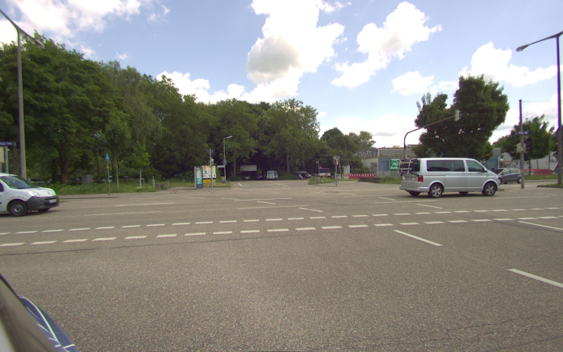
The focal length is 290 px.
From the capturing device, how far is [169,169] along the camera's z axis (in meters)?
46.5

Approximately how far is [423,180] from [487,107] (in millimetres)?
23101

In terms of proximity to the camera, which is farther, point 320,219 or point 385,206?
point 385,206

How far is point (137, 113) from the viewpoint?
41443mm

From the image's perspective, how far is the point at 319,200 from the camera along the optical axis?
14.1 meters

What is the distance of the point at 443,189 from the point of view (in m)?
14.4

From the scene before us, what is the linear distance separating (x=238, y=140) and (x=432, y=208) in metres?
60.7

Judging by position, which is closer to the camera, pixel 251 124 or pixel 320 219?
pixel 320 219

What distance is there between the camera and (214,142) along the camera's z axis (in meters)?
62.5

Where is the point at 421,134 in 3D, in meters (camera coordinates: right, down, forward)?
(21.60, -5.91, 43.83)

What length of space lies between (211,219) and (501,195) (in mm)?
14240

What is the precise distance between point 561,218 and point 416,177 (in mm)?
6293

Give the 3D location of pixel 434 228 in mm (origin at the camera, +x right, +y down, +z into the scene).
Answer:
(3807, 1261, 7095)

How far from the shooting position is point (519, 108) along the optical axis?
36719 millimetres

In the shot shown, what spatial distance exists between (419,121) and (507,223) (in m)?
31.6

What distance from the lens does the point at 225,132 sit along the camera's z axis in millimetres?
59985

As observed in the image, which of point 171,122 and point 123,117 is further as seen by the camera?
point 171,122

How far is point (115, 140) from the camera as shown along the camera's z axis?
27.5m

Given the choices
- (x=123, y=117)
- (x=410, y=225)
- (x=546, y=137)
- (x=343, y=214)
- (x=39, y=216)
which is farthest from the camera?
(x=546, y=137)

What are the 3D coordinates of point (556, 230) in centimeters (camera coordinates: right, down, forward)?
(611, 119, 639)

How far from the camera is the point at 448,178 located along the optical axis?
47.0 feet

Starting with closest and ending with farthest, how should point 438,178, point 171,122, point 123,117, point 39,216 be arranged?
1. point 39,216
2. point 438,178
3. point 123,117
4. point 171,122

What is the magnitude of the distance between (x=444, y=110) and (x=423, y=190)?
2323cm
